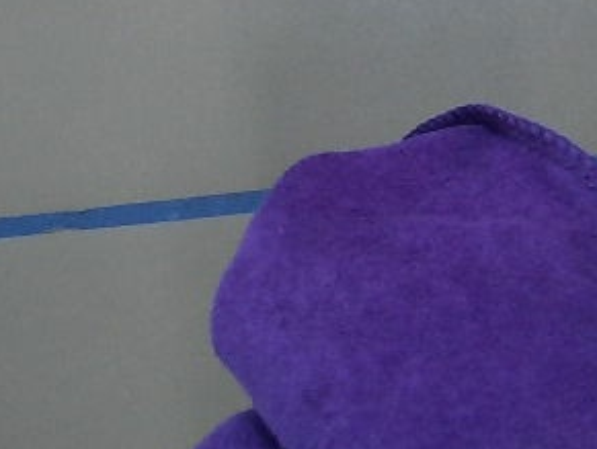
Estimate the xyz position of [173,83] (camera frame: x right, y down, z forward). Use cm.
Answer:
(-5.8, -6.6, 44.1)

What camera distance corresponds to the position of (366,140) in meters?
0.42

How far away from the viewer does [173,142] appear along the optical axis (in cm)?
44.0

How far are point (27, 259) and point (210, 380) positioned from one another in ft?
0.34

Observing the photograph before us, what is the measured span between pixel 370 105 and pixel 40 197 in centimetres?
16.1

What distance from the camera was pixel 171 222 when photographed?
1.439 feet

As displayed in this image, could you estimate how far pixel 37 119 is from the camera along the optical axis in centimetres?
45.5

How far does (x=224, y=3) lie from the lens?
0.44m

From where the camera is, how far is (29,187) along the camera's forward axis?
0.45m

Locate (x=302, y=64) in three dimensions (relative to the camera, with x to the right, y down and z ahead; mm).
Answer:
(2, -73, 429)

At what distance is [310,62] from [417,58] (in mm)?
49

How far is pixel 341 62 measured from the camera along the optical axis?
0.42 meters

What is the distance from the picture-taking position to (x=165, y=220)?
0.44m

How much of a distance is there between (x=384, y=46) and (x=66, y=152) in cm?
15.7

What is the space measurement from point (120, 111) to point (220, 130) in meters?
0.05

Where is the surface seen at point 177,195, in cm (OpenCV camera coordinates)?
(-5.5, -1.3, 43.8)

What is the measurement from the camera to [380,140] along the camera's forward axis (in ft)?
1.38
